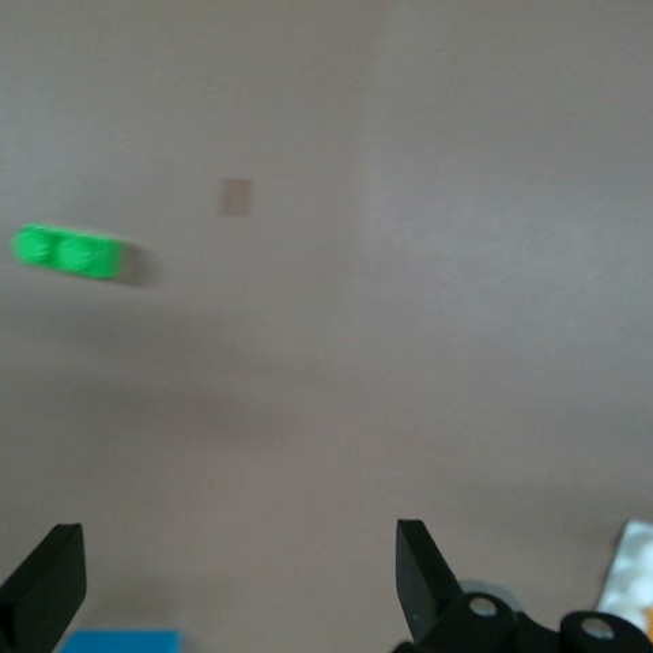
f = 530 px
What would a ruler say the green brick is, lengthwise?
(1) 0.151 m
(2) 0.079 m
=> (2)
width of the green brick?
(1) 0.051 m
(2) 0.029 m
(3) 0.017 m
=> (2)
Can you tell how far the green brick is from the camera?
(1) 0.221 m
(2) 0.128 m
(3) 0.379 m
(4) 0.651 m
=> (3)
